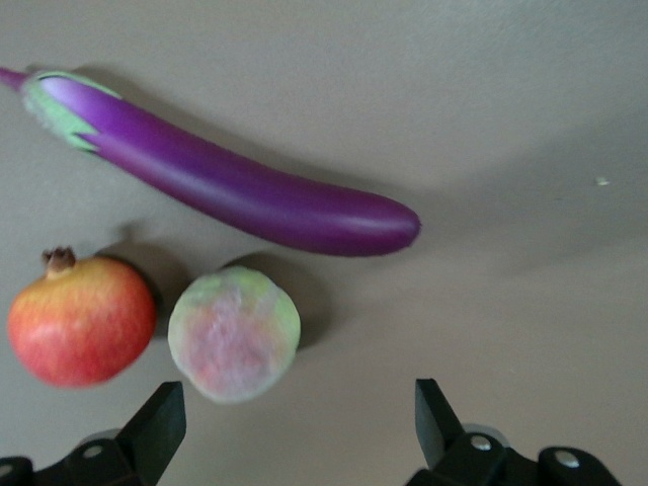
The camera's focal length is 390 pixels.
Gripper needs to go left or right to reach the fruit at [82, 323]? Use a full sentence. To grasp the fruit at [82, 323], the jaws have to slide left.
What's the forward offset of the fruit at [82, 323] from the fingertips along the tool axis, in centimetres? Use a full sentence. The approach depth from the fingertips to the fruit at [82, 323] is about 5.1 cm.
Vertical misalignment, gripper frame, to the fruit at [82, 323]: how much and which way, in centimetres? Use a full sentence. The TCP, moving up or down in the tool frame to center on the fruit at [82, 323], needs to go 1.1 cm up.
